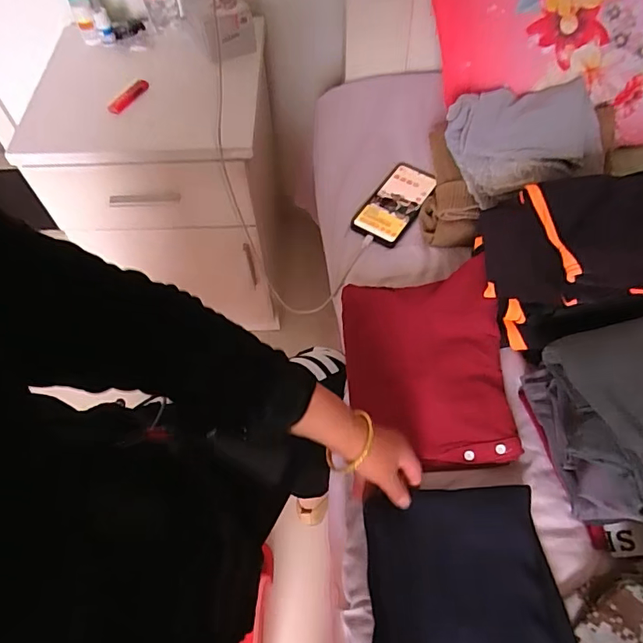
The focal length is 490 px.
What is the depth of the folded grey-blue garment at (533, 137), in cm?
67.3
